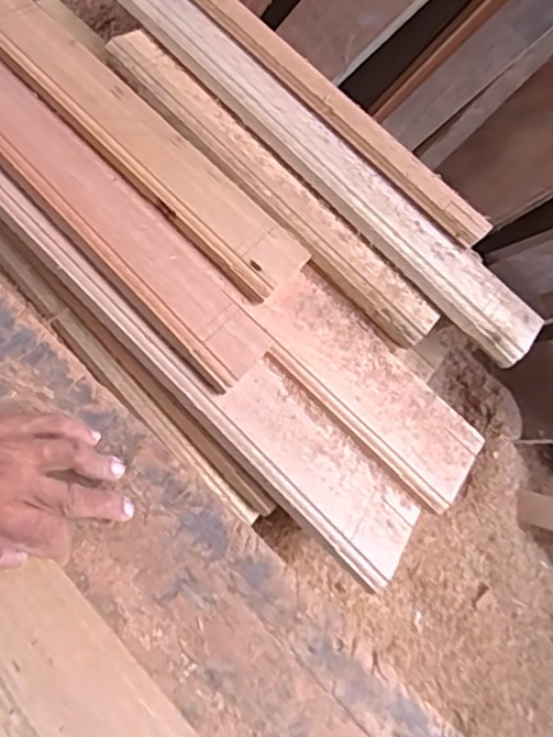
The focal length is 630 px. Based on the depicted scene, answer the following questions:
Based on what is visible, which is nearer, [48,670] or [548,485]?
[48,670]

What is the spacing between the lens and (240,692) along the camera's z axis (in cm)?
44.5

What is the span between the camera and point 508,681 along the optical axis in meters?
0.839

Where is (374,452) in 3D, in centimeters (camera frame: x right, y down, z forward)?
(9.4, 7.8, 70.0)

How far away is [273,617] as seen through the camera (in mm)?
467

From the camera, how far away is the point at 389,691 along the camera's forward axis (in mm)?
463

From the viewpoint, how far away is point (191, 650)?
44.8cm

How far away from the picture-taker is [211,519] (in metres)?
0.484

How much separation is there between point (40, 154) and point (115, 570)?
41.2 cm

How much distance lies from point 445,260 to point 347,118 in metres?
0.198

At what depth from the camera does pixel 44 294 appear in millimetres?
659

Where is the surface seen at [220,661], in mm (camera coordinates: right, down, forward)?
(-41, 184, 449)

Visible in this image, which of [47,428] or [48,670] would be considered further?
[47,428]

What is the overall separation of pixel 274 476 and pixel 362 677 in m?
0.209

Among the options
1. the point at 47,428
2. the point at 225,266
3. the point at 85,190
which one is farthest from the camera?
the point at 225,266

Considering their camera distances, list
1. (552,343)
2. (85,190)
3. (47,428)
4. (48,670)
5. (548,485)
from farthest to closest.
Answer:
(548,485)
(552,343)
(85,190)
(47,428)
(48,670)

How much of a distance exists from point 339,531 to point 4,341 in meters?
0.358

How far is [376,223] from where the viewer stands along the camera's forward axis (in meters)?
0.715

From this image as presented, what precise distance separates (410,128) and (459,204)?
11.6 centimetres

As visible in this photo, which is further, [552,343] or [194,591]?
[552,343]

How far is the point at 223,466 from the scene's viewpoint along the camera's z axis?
67.4 centimetres

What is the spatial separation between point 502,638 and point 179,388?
1.600 ft

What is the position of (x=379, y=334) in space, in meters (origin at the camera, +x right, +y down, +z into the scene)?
(0.111, -0.045, 0.740)
